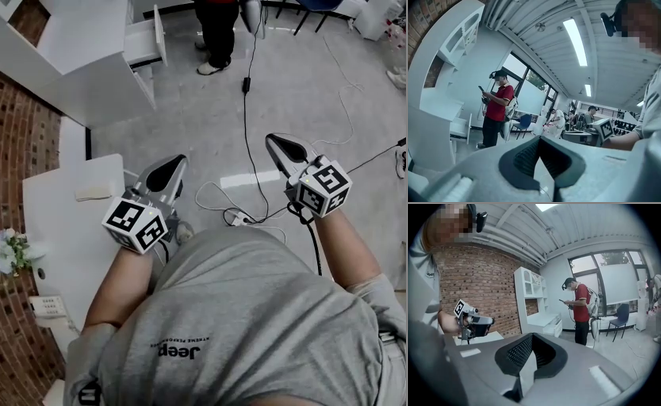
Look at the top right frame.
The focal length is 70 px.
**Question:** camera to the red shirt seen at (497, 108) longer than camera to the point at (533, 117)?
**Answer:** no

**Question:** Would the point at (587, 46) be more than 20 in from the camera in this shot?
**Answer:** yes

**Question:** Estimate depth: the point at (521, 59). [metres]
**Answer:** 2.426 m

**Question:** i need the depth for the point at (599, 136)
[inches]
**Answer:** 6.5 in

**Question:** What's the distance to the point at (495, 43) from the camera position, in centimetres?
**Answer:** 150.1 cm

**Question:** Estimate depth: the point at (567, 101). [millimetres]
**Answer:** 4591 mm

